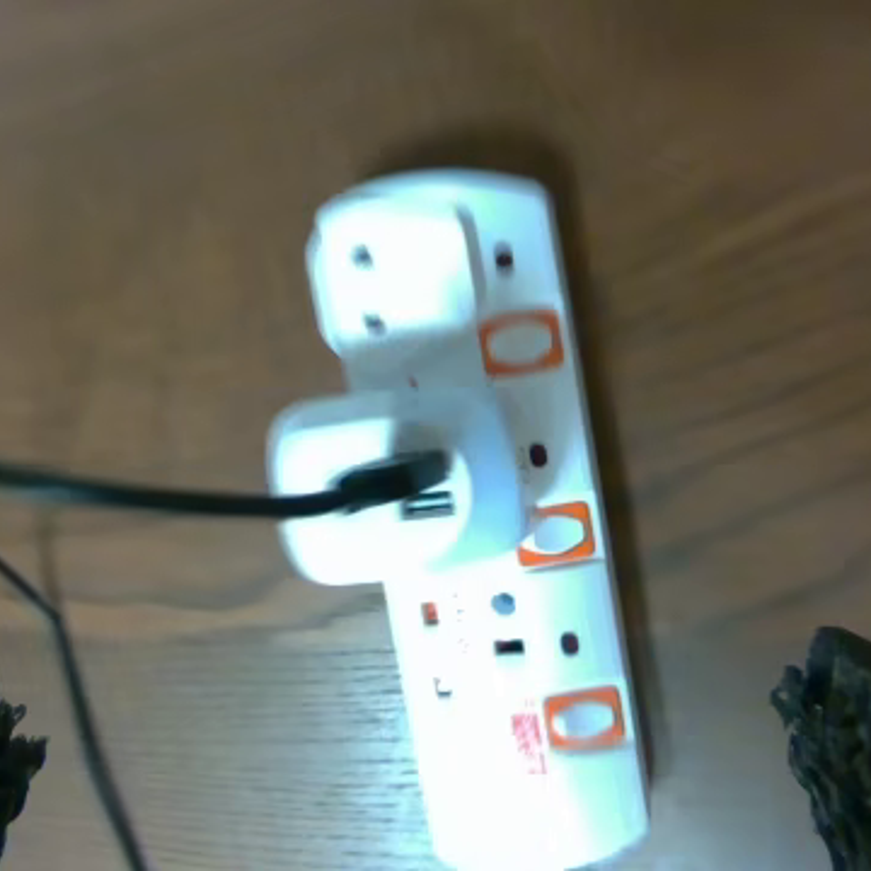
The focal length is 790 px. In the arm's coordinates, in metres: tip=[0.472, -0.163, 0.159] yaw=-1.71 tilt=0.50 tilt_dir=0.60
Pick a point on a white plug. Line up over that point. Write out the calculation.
White plug: pixel (458, 523)
Spot straight below the gripper: (526, 543)
Error right in the image ≈ -0.015 m
Error up in the image ≈ 0.005 m
Image right, in the arm's axes = (cos(yaw), sin(yaw)) = (cos(-1.71), sin(-1.71)) = (-0.139, -0.990)
Image up, in the arm's axes = (-sin(yaw), cos(yaw)) = (0.990, -0.139)
Move = error right · image right + error up · image up = -0.015 · (-0.139, -0.990) + 0.005 · (0.990, -0.139) = (0.007, 0.014) m
Target = tip + move = (0.472, -0.163) + (0.007, 0.014) = (0.479, -0.149) m
Distance to move = √(0.007² + 0.014²) = 0.016 m
Lined up already (within 0.02 m)? 0.016 < 0.02, so yes
